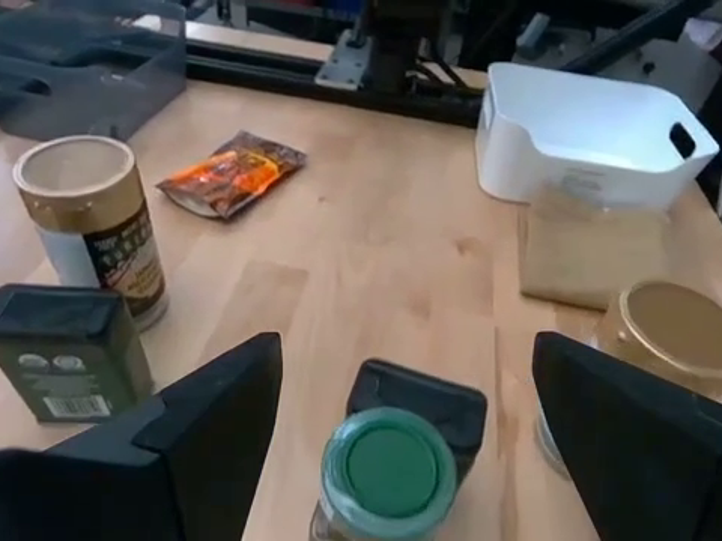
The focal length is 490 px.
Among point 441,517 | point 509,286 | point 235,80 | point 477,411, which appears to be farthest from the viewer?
point 235,80

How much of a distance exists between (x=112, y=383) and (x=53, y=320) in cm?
4.4

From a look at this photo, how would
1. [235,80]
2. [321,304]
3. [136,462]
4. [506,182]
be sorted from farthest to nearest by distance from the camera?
[235,80], [506,182], [321,304], [136,462]

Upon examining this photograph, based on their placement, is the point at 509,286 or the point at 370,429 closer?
the point at 370,429

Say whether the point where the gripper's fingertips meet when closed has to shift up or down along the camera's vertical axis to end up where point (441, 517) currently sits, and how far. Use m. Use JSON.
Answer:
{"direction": "down", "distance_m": 0.057}

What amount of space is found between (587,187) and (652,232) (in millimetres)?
68

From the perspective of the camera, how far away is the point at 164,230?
0.390 meters

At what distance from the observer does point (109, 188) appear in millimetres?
246

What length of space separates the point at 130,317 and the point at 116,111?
291 millimetres

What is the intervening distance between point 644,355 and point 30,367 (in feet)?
0.907

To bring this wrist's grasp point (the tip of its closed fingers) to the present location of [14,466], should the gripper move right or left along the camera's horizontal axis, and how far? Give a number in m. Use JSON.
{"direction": "left", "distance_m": 0.036}

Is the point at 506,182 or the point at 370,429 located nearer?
the point at 370,429

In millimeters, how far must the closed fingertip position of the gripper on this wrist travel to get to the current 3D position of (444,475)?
70

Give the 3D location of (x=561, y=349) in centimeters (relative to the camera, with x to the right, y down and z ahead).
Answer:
(3.8, 1.5, 9.3)

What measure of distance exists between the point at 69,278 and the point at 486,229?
0.323 m

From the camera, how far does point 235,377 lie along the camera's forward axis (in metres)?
0.080

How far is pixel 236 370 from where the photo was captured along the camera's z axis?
0.083 meters

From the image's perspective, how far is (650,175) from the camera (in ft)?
1.395

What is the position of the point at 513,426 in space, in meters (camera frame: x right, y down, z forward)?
(0.092, 0.095, 0.295)

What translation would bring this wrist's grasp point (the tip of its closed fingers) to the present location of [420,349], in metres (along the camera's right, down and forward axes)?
(0.030, 0.033, 0.220)

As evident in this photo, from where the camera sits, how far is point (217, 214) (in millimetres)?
397

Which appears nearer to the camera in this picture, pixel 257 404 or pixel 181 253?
pixel 257 404

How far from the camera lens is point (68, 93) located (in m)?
0.423

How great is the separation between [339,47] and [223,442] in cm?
66.2

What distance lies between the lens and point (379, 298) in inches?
14.18

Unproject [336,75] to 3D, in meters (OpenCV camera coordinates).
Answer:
(-0.030, -0.234, 0.587)

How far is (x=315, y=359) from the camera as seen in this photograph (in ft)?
1.033
